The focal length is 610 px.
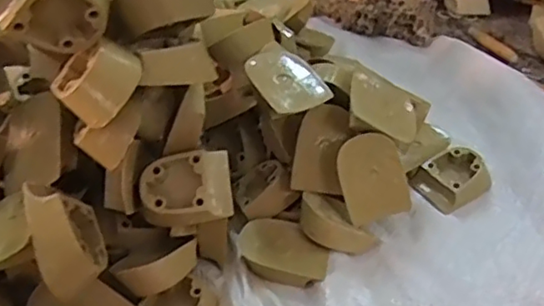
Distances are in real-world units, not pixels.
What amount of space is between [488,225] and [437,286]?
72 mm

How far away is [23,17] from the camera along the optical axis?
26.6cm

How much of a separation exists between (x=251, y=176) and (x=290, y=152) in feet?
0.134

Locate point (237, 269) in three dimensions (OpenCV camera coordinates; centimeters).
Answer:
(-2.2, 7.4, 38.3)

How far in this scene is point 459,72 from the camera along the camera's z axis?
56.0 cm

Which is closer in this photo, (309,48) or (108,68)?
(108,68)

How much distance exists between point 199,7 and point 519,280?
0.256 meters

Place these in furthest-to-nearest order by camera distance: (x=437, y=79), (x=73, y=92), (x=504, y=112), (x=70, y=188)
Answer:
(x=437, y=79)
(x=504, y=112)
(x=70, y=188)
(x=73, y=92)

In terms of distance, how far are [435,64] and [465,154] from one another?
160mm

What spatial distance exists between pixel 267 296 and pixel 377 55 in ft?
1.062

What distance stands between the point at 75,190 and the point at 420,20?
41.3 cm

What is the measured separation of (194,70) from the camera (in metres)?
0.312

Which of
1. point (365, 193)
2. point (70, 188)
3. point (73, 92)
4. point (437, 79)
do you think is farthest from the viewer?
point (437, 79)

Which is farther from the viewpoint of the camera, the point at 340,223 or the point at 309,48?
the point at 309,48

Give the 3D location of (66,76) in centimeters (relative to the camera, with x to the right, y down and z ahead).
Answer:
(-10.2, -3.8, 30.1)

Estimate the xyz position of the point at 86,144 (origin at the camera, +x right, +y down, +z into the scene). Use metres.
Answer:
(-0.092, -0.004, 0.301)

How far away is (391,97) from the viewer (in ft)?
1.308

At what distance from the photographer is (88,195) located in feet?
1.168

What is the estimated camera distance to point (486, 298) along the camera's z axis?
371mm

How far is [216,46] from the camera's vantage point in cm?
41.7

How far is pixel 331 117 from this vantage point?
396 mm

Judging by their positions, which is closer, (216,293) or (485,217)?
(216,293)

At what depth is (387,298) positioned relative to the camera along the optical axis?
368 millimetres
